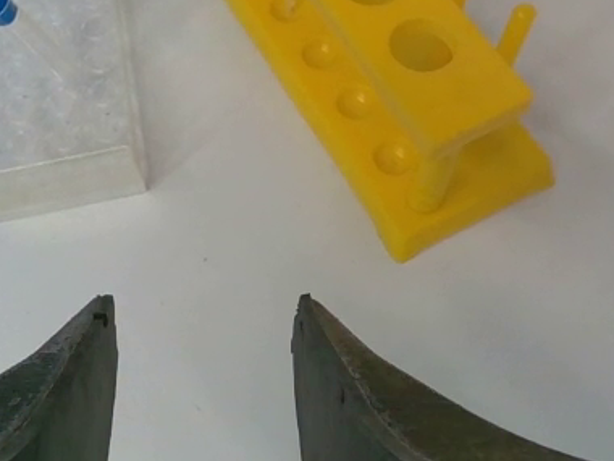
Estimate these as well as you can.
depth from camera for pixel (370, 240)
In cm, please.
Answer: Close to 30.8 cm.
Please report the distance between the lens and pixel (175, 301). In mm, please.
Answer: 296 mm.
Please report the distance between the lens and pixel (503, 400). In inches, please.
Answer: Maybe 11.1 in.
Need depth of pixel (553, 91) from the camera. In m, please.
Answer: Maybe 0.338 m.
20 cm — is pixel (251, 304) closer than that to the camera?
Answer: no
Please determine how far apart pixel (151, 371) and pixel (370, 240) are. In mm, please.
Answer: Estimated: 109 mm.
